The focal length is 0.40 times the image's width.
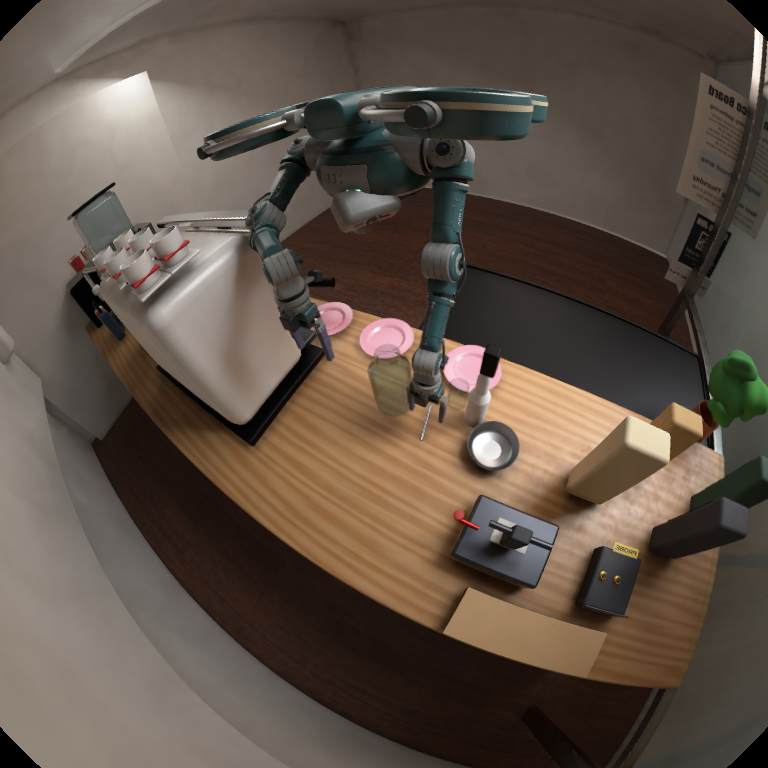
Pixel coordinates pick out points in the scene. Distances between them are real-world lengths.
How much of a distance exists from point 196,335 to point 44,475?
48.00 inches

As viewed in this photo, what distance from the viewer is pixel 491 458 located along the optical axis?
82.3cm

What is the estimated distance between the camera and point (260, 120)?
17.55 inches

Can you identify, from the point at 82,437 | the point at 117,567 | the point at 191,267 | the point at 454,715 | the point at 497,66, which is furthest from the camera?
the point at 497,66

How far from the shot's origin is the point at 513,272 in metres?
2.706

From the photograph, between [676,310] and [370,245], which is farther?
[370,245]

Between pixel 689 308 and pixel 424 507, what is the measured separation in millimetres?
1810

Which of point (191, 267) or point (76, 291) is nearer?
point (191, 267)

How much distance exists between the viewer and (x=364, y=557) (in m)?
0.716

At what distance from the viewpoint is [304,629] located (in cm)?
126.5

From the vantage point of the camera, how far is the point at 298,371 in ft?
3.448

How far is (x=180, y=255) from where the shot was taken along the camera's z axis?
0.549m

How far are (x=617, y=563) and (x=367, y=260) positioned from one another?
3146 millimetres

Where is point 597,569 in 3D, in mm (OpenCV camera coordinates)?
(538, 467, 553)

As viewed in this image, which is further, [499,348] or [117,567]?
[117,567]

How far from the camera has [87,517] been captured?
1143 millimetres

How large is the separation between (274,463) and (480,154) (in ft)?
15.152

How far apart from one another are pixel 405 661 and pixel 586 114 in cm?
533.2

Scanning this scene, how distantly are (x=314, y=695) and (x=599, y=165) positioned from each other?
5668 millimetres

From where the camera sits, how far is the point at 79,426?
6.447 feet

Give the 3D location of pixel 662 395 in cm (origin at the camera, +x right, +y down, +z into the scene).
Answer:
(111.9, 4.6, 89.3)

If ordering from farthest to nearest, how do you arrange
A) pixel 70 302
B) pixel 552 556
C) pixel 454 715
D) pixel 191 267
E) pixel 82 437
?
pixel 82 437 > pixel 70 302 > pixel 454 715 > pixel 552 556 > pixel 191 267

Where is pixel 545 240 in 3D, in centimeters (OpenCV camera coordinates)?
(189.6, -168.5, 303.6)
